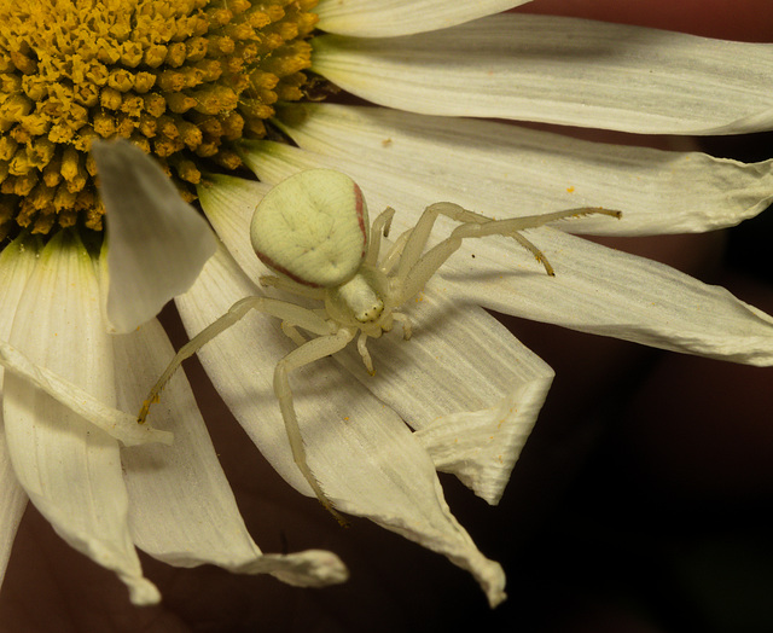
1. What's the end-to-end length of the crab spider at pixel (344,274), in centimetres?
2 cm
